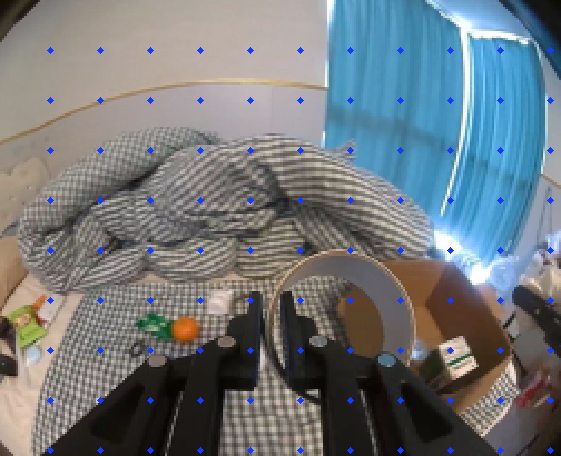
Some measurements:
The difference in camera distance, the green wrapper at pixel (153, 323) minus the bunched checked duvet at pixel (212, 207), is -9.8cm.
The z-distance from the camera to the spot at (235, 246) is 54.5cm.
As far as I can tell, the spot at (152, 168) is 50.0cm from the camera.
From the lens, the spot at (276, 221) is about 56.0cm away.
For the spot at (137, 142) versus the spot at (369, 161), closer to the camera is the spot at (137, 142).
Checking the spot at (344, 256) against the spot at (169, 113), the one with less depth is the spot at (344, 256).
